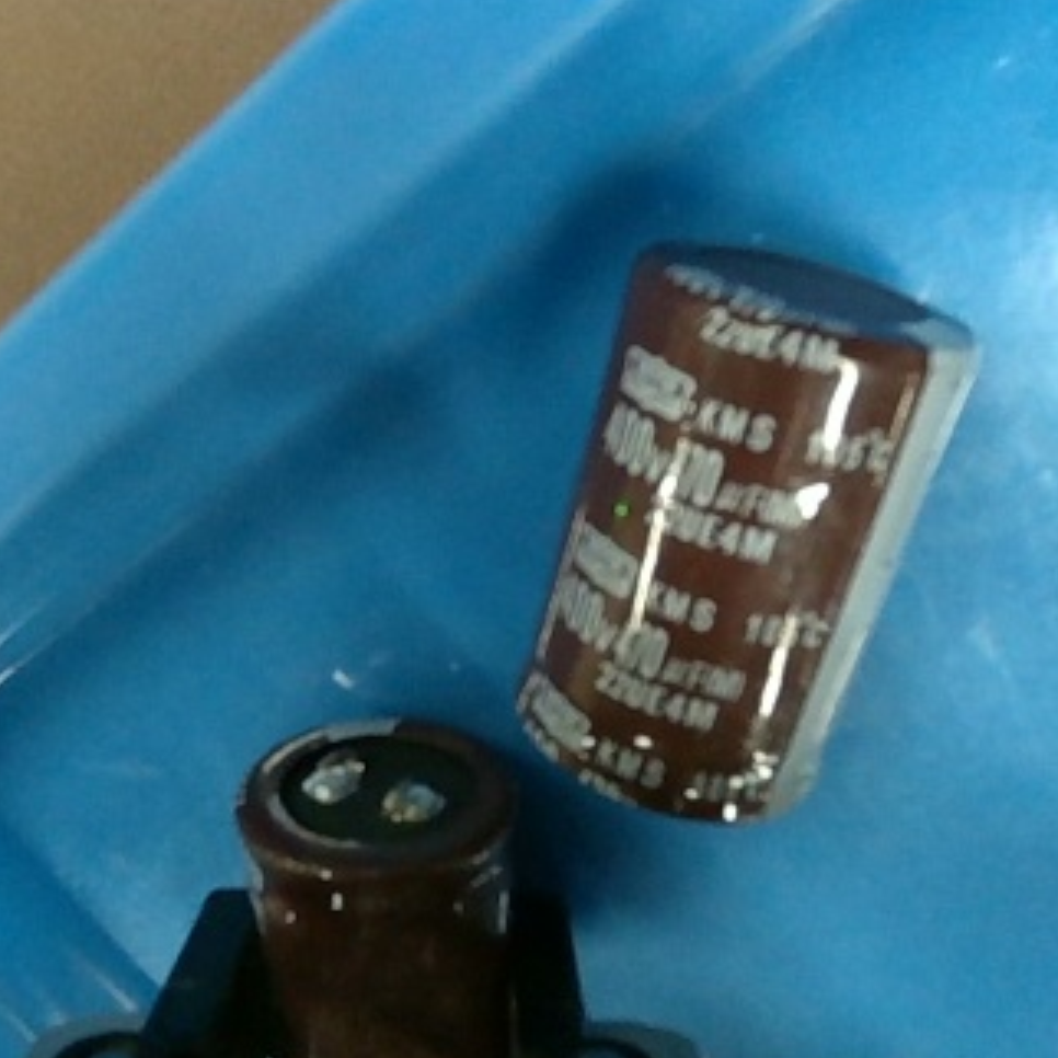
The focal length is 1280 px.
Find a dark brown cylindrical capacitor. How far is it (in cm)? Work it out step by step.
Location: (376, 826)
Endpoints: (277, 1010), (507, 1010)
Size in pixels = 507 - 277 = 230 px
Actual size: about 2.5 cm
Distance = focal length * actual size / size in pixels = 1280 * 2.5 / 230 = 13.9 cm
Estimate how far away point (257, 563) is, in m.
0.144
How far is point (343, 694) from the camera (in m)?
0.149
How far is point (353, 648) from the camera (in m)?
0.146
